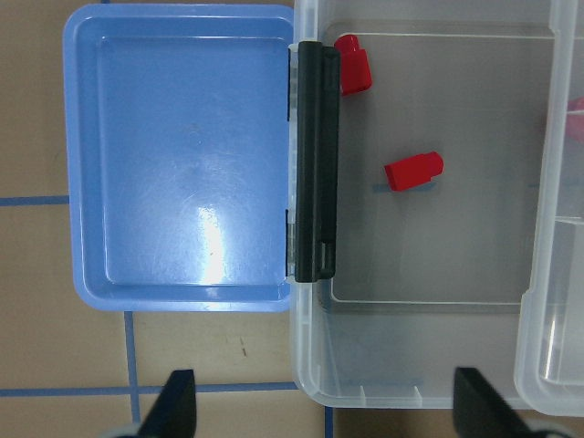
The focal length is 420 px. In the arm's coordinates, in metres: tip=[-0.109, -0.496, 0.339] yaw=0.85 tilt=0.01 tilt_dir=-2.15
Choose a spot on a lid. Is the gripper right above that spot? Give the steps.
Lid: at (177, 87)
Where the gripper would land: (312, 273)
Offset right in the image: about -0.145 m
Offset up in the image: about 0.176 m
Image right, in the arm's axes = (cos(yaw), sin(yaw)) = (cos(0.85), sin(0.85)) = (0.660, 0.751)
Image up, in the arm's axes = (-sin(yaw), cos(yaw)) = (-0.751, 0.660)
Move = offset right * image right + offset up * image up = -0.145 * (0.660, 0.751) + 0.176 * (-0.751, 0.660) = (-0.228, 0.007) m
Target = tip + move = (-0.109, -0.496) + (-0.228, 0.007) = (-0.337, -0.489) m
Distance to move = sqrt((-0.228)^2 + 0.007^2) = 0.228 m
Lined up (within 0.02 m)? 0.228 >= 0.02, so no
